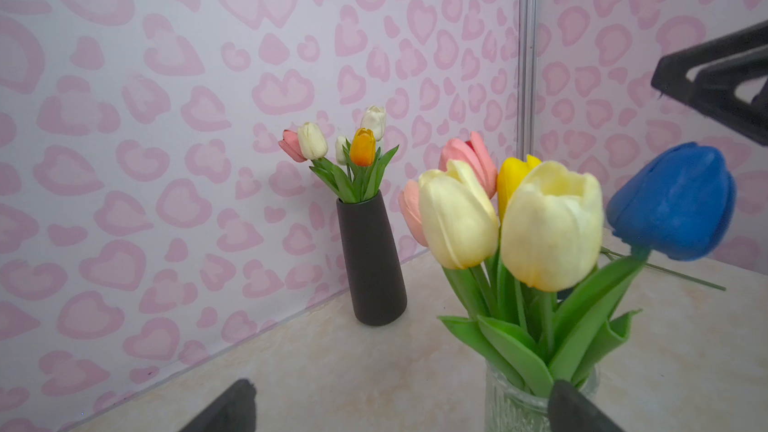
- Is a rightward move in the image the correct choice for getting from the yellow-cream tulip at (514, 168) to the black vase?
- No.
- Suppose someone insists the yellow tulip at (553, 217) is not closer to the camera than the green leaf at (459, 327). Are they wrong or right?
- Wrong.
- Would shoving the blue tulip at (672, 208) leftward bring it closer to the middle of the picture?
- Yes.
- Assuming identical actual sizes, which would cover more pixels: the yellow-cream tulip at (514, 168) or the blue tulip at (672, 208)?
- The blue tulip.
- From the camera's view, which side of the blue tulip at (672, 208), right or left, is nearer to the gripper?
- Left.
- A tool is carried from the yellow-cream tulip at (514, 168) straight over to the black vase. Does it head right or left in the picture?
- Left.
